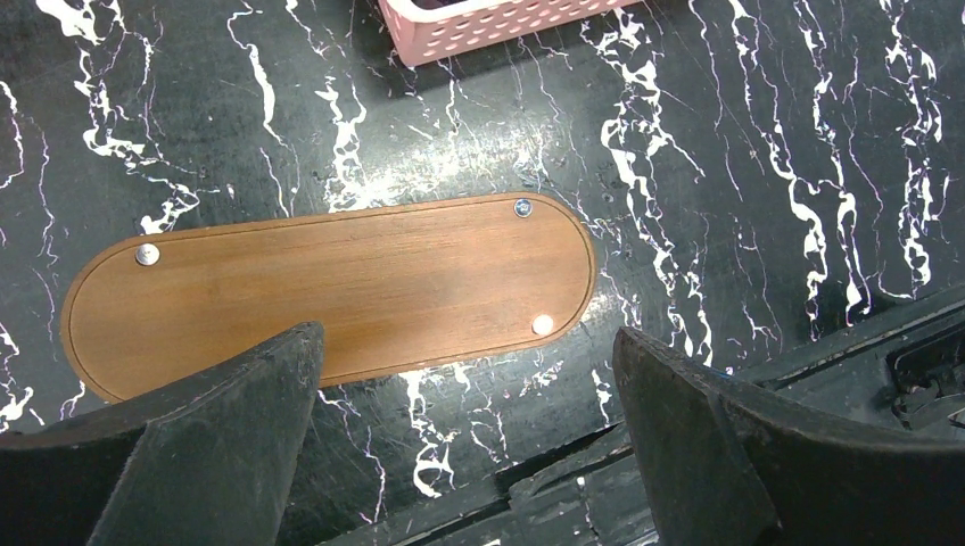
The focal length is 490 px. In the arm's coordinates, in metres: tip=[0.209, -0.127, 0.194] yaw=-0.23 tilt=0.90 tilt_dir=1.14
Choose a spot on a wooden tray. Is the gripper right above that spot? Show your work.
Wooden tray: at (427, 279)
Going straight down, the gripper lands at: (408, 307)
Error right in the image ≈ 0.011 m
Error up in the image ≈ 0.017 m
Image right, in the arm's axes = (cos(yaw), sin(yaw)) = (cos(-0.23), sin(-0.23)) = (0.974, -0.228)
Image up, in the arm's axes = (-sin(yaw), cos(yaw)) = (0.228, 0.974)
Move = error right × image right + error up × image up = 0.011 × (0.974, -0.228) + 0.017 × (0.228, 0.974) = (0.015, 0.014) m
Target = tip + move = (0.209, -0.127) + (0.015, 0.014) = (0.224, -0.113) m
Distance to move = √(0.015² + 0.014²) = 0.021 m
Lined up (within 0.02 m)? 0.021 ≥ 0.02, so no
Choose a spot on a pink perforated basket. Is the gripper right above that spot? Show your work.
Pink perforated basket: at (453, 29)
Going straight down, the gripper lands at: (408, 307)
Error right in the image ≈ 0.021 m
Error up in the image ≈ 0.157 m
Image right, in the arm's axes = (cos(yaw), sin(yaw)) = (cos(-0.23), sin(-0.23)) = (0.974, -0.228)
Image up, in the arm's axes = (-sin(yaw), cos(yaw)) = (0.228, 0.974)
Move = error right × image right + error up × image up = 0.021 × (0.974, -0.228) + 0.157 × (0.228, 0.974) = (0.056, 0.148) m
Target = tip + move = (0.209, -0.127) + (0.056, 0.148) = (0.265, 0.021) m
Distance to move = √(0.056² + 0.148²) = 0.158 m
Lined up (within 0.02 m)? 0.158 ≥ 0.02, so no
